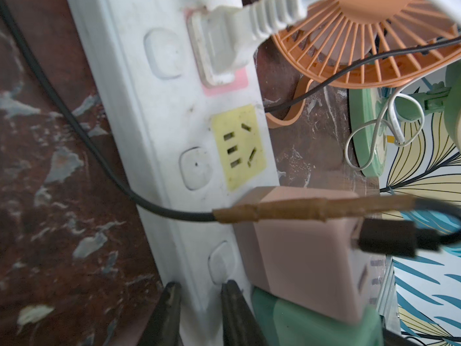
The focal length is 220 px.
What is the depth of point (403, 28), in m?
0.134
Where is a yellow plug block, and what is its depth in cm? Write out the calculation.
Position in the image: (234, 124)
Edges: (231, 110), (249, 179)
Size in pixels = sqrt((249 - 231)^2 + (179 - 110)^2) = 71 px
True size ≈ 3.3 cm
Distance from the camera = focal length * true size / size in pixels = 220 * 3.3 / 71 = 10.2 cm
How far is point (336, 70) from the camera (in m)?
0.173
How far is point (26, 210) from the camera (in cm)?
7.6
